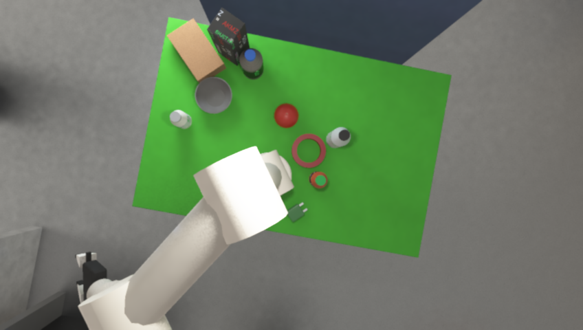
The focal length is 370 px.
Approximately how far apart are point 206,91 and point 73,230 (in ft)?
4.710

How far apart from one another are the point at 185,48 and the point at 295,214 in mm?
606

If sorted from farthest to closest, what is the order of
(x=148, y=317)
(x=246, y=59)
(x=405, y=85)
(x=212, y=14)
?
1. (x=212, y=14)
2. (x=405, y=85)
3. (x=246, y=59)
4. (x=148, y=317)

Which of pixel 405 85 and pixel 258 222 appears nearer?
pixel 258 222

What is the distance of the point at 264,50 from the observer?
45.95 inches

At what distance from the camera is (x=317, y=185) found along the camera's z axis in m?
1.084

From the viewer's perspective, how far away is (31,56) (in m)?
2.043

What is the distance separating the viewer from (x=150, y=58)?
6.802 feet

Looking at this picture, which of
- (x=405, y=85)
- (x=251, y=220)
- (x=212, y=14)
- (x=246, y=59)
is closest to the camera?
(x=251, y=220)

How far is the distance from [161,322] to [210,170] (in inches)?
11.60

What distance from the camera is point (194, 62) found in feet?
3.623

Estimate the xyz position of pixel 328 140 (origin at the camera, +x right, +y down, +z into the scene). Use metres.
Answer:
(0.114, -0.075, 1.120)

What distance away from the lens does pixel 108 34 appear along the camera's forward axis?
2063 millimetres

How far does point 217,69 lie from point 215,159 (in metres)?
0.278

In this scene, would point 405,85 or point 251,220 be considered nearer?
point 251,220

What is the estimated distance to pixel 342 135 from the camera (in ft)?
3.305

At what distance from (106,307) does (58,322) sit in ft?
5.856

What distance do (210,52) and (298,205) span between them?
1.760ft

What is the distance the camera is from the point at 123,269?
205.9 cm

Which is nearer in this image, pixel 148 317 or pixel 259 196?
pixel 259 196

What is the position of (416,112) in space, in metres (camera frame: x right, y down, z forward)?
(0.407, -0.170, 1.190)

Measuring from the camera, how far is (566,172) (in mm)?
2185

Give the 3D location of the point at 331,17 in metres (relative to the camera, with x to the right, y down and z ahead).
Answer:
(0.156, -0.571, 1.420)
